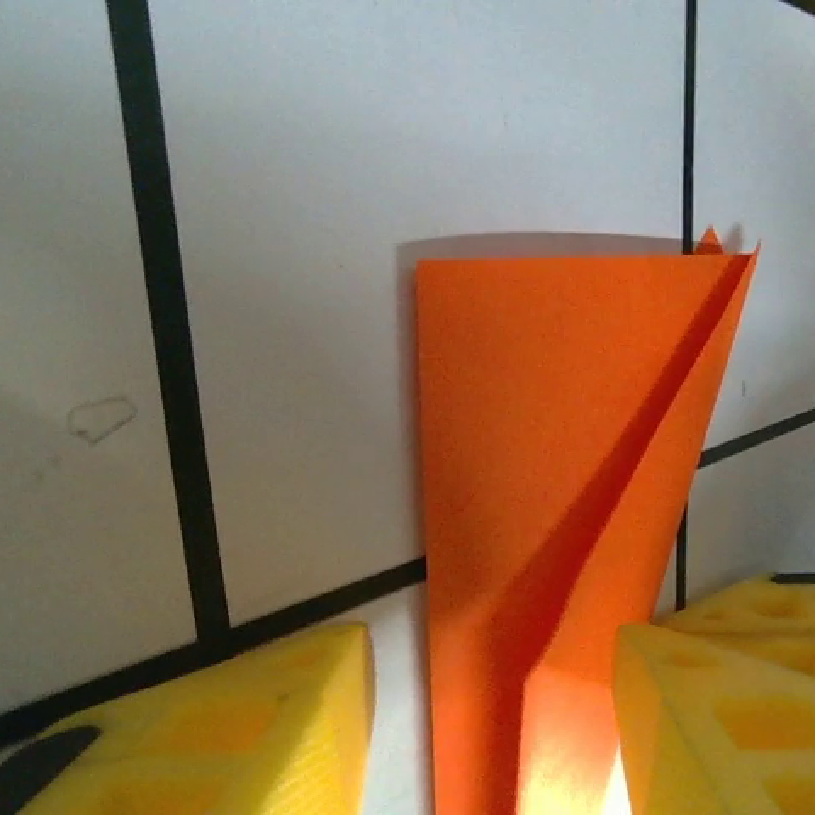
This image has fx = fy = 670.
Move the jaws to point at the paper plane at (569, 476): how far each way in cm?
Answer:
1.4 centimeters right, 1.1 centimeters up
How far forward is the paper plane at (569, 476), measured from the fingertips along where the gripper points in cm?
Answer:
Around 2.9 centimeters
